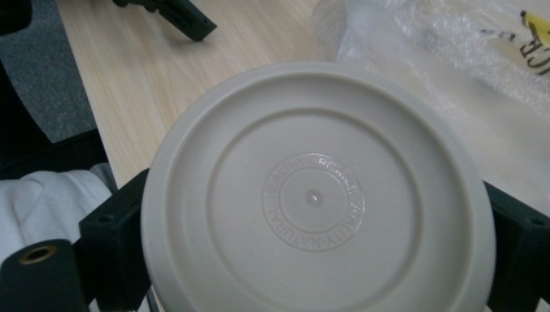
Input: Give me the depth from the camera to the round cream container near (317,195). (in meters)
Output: 0.076 m
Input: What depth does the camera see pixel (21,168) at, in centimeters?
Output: 34.6 cm
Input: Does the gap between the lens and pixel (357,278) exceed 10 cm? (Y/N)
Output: N
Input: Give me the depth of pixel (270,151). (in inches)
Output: 3.1 in
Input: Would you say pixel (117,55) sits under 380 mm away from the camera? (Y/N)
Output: Y
